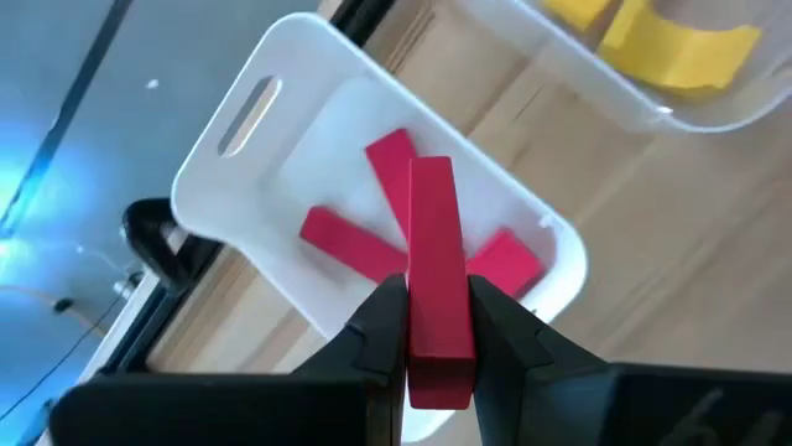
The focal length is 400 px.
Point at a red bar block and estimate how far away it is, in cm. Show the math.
Location: (344, 240)
Edges: (343, 263), (363, 229)
Size in the image = √((363 − 343)² + (263 − 229)²) = 39 px
Actual size ≈ 2.7 cm
Distance from the camera = focal length × actual size / size in the image = 400 × 2.7 / 39 = 27.7 cm
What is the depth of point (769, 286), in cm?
21.5
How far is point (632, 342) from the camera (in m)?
0.238
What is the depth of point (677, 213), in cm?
22.5
